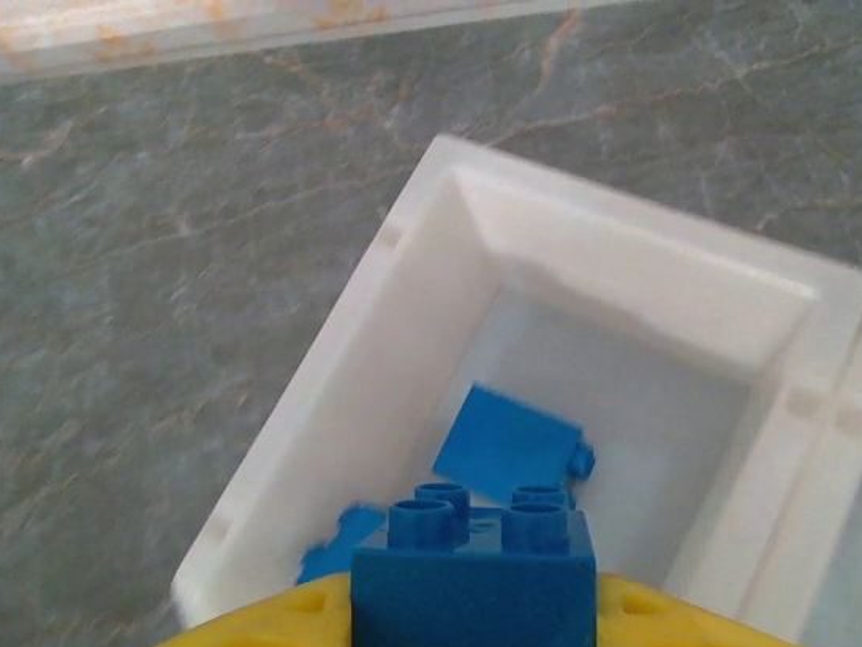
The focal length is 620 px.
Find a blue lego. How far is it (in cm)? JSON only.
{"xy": [472, 617], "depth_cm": 7.6}
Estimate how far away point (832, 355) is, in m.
0.14
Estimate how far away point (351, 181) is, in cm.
27.7
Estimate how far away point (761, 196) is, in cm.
23.4
